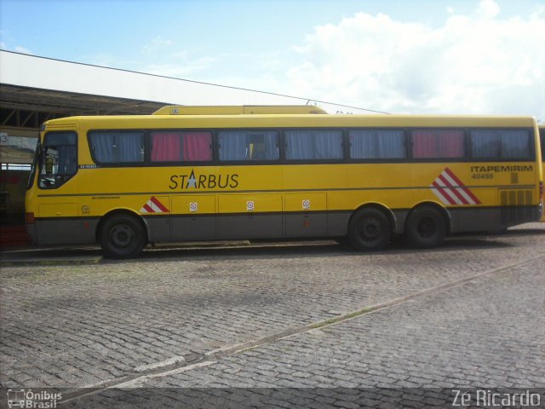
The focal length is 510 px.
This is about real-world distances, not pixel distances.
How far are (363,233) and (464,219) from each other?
276cm

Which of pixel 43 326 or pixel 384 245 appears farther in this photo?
pixel 384 245

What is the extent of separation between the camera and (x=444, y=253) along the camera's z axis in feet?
41.4

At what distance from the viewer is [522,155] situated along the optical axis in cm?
1391

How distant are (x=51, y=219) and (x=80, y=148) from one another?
1.81 metres

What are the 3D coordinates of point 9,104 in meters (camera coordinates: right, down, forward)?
(-10.13, -3.86, 19.86)

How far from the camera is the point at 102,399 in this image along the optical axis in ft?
13.6

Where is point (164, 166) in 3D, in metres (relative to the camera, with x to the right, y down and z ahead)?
(-2.63, -0.92, 12.56)

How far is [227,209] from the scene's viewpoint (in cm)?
1265

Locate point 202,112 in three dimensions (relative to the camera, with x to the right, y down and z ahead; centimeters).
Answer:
(-179, -233, 1309)

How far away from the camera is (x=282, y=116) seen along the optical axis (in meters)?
13.2

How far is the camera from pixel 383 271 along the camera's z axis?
10125 millimetres

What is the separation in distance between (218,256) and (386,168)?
4.85 metres

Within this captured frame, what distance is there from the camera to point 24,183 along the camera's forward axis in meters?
22.4

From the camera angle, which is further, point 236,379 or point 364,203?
point 364,203

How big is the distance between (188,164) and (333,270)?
4.66 metres

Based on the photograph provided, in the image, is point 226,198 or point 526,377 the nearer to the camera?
point 526,377

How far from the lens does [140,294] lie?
811 centimetres

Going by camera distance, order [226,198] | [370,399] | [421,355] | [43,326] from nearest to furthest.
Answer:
1. [370,399]
2. [421,355]
3. [43,326]
4. [226,198]

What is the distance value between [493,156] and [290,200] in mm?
5679

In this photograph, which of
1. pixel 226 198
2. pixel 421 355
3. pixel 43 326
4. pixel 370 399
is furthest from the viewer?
pixel 226 198

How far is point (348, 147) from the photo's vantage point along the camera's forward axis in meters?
13.2

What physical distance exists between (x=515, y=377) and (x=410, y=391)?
3.31 feet
